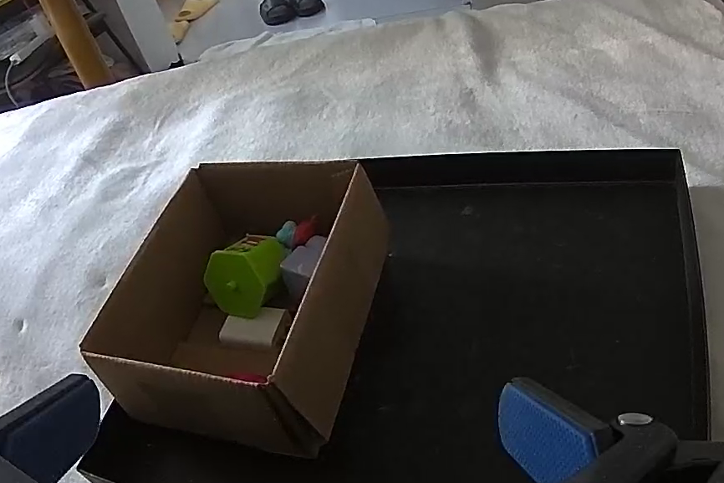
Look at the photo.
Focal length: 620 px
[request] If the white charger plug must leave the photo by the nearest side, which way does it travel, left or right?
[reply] Left
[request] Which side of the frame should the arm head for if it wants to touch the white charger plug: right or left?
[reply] Left
